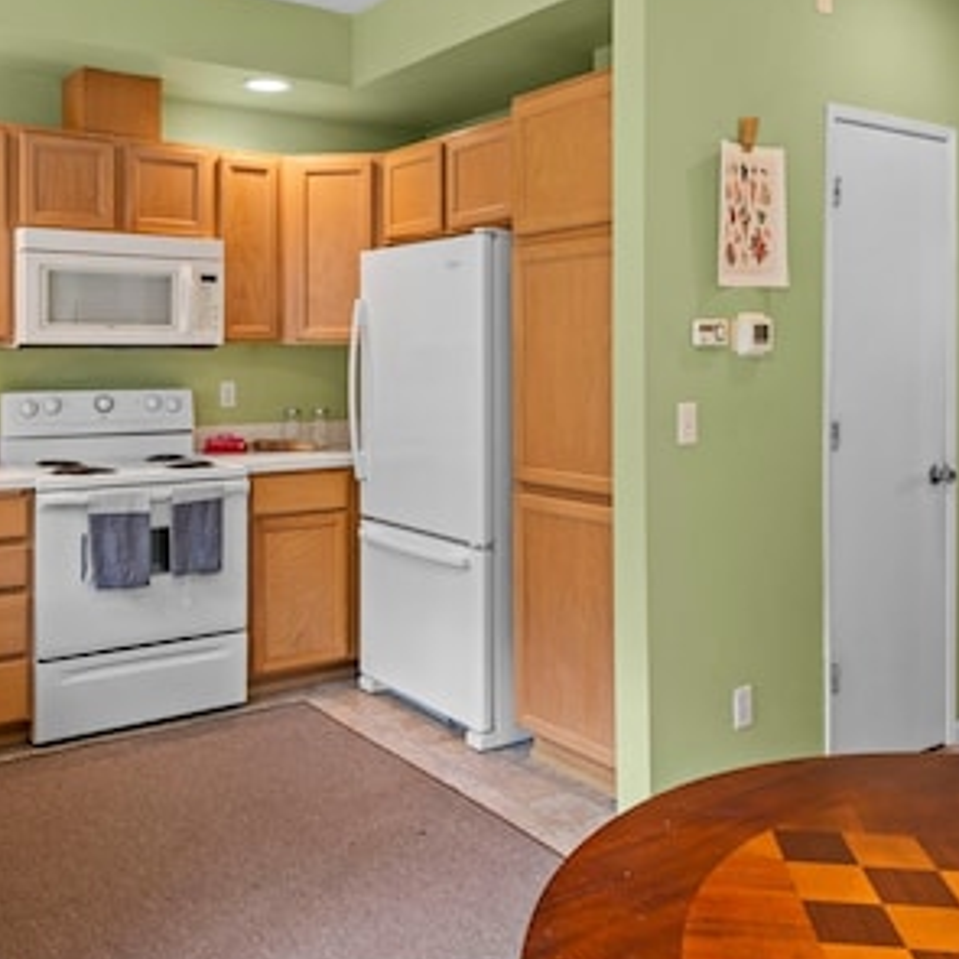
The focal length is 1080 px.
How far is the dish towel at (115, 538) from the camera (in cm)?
369.7
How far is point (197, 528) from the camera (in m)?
3.863
